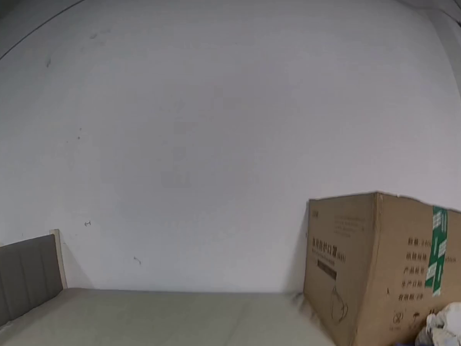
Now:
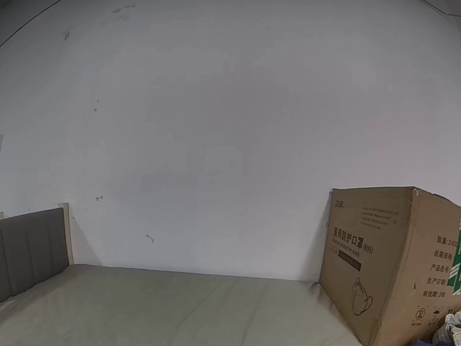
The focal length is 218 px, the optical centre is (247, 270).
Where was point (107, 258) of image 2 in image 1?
[98, 280]
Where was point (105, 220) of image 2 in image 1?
[94, 244]
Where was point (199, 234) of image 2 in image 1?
[183, 254]
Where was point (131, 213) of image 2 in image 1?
[118, 237]
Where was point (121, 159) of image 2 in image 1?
[105, 185]
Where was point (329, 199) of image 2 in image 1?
[307, 210]
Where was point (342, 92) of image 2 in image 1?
[313, 102]
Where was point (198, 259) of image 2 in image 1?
[184, 278]
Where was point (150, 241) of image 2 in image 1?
[137, 263]
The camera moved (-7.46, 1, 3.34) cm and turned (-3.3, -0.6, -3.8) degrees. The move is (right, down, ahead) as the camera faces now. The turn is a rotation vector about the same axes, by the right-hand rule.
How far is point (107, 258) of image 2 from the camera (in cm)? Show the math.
In image 1: (98, 280)
Lens distortion: too large to triangulate
Depth by eye ≈ 112.5 cm
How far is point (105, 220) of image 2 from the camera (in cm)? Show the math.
In image 1: (94, 244)
Lens distortion: too large to triangulate
Depth by eye ≈ 105.6 cm
